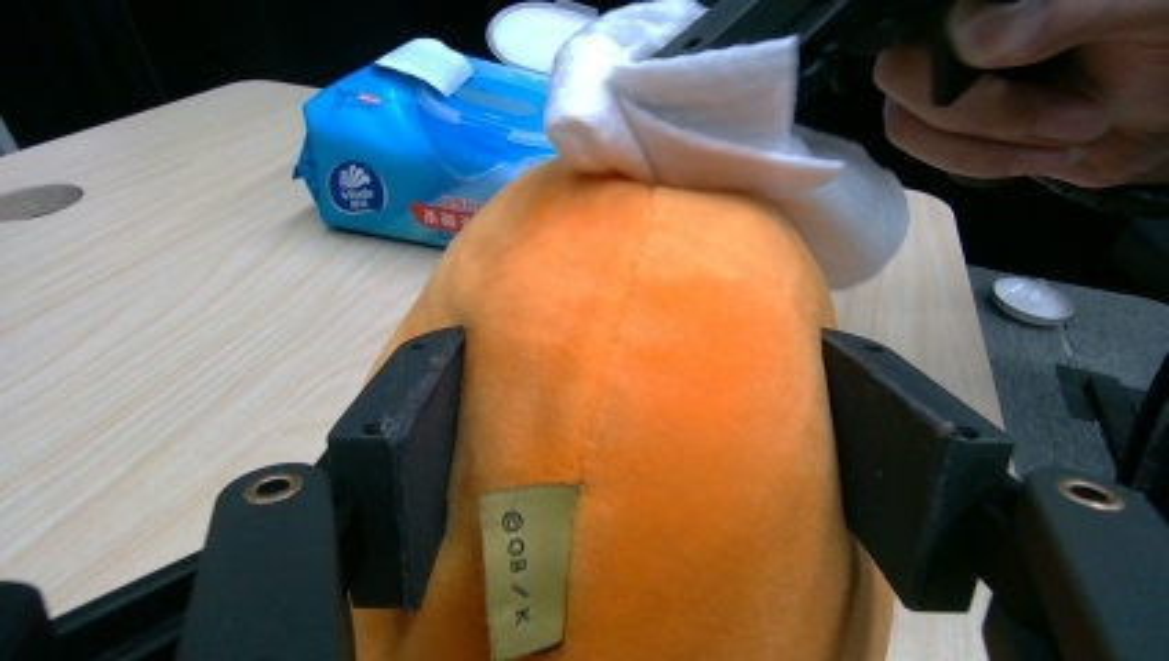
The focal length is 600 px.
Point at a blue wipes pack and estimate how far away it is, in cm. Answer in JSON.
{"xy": [423, 133], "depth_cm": 28.9}
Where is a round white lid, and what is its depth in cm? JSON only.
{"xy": [516, 34], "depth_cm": 37.3}
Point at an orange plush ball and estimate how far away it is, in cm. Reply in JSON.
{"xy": [629, 290], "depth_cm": 8.2}
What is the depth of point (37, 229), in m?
0.324
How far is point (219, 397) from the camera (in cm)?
23.0
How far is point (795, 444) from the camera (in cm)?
7.9
